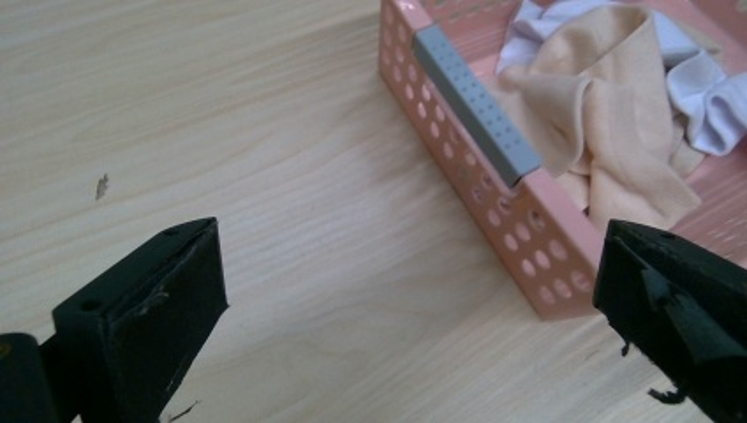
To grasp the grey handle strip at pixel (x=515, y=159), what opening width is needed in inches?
approx. 0.6 inches
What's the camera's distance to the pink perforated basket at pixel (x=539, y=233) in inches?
approx. 6.6 inches
